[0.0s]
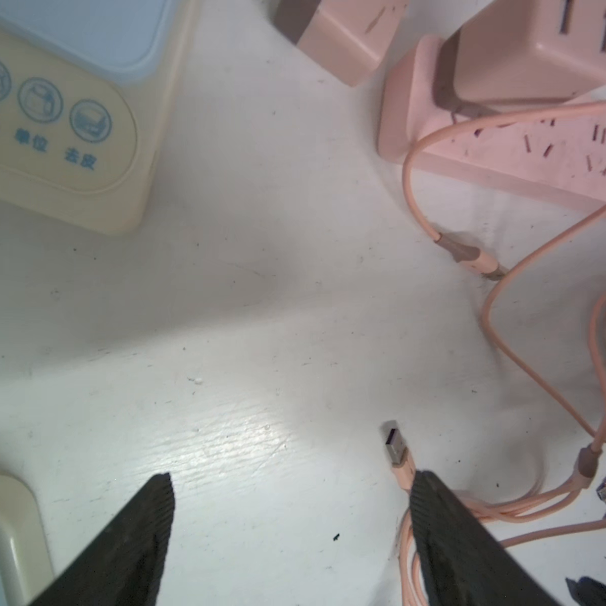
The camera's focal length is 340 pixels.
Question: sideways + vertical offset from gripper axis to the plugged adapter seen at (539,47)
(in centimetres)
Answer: 7.3 cm right, then 10.5 cm up

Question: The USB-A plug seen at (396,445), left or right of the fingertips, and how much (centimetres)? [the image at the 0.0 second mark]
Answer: 5.5 cm right

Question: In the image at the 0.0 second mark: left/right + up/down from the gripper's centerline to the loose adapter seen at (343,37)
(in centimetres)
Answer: 1.9 cm right, then 11.3 cm up

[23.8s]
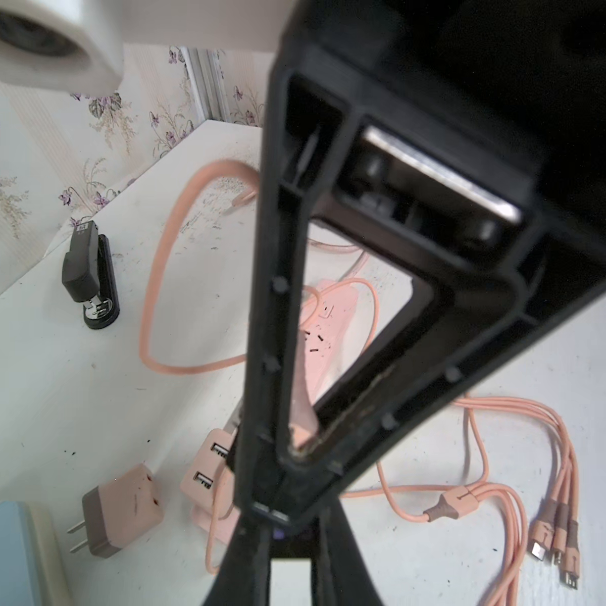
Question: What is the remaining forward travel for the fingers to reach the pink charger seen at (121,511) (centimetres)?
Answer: 8.9 cm

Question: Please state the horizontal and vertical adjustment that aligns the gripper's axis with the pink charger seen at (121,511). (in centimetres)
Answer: 12.2 cm left, then 14.7 cm down

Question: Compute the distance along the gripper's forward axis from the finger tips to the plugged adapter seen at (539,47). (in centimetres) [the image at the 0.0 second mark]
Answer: 6.0 cm

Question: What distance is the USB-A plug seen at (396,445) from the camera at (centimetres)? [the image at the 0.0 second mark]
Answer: 18.5 cm

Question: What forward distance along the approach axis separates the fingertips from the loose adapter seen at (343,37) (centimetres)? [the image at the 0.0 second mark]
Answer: 9.9 cm

